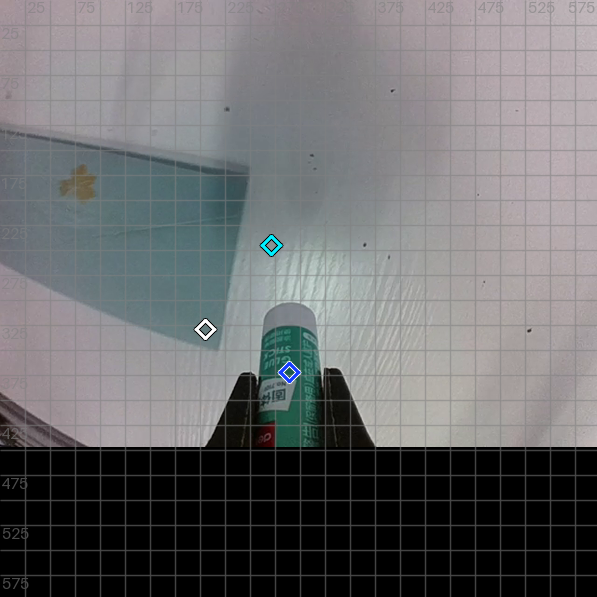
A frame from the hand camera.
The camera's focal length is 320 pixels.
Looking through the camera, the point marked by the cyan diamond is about 17.4 cm away.
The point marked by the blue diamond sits 8.5 cm from the camera.
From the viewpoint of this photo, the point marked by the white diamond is 19.2 cm away.
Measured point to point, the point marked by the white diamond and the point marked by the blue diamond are 12.2 cm apart.
